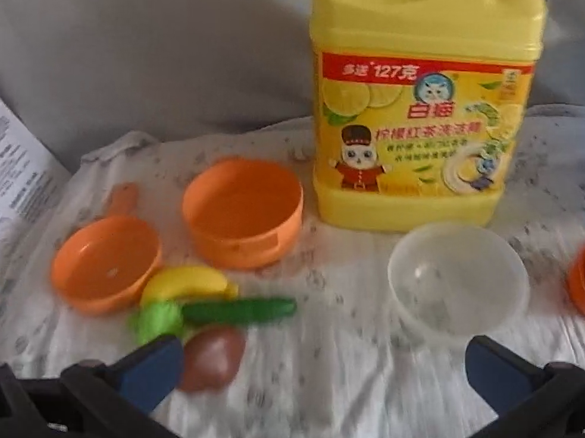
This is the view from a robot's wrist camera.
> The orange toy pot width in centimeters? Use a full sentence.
The breadth of the orange toy pot is about 9.4 cm.
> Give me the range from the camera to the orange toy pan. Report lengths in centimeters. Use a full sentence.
The distance between the lens and the orange toy pan is 32.8 cm.
